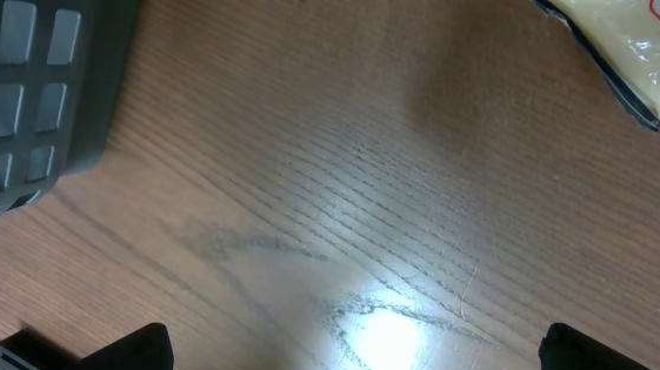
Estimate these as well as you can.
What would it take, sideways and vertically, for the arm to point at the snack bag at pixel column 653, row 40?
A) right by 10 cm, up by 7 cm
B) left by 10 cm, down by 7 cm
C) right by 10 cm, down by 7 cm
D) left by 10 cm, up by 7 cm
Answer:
A
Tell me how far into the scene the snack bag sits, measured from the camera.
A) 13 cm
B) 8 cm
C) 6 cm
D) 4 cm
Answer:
A
